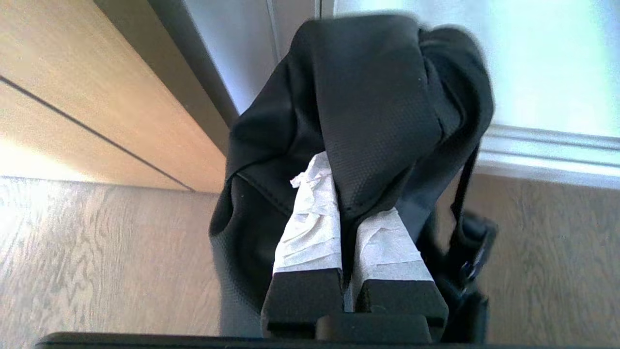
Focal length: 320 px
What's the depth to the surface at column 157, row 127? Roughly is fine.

The depth is 0.38 metres.

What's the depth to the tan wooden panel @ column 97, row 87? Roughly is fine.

The depth is 0.30 metres.

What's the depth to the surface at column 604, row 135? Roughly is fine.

The depth is 0.75 metres.

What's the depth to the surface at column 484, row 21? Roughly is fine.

The depth is 0.81 metres.

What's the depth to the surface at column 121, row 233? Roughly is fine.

The depth is 0.75 metres.

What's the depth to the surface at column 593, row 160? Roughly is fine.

The depth is 0.73 metres.

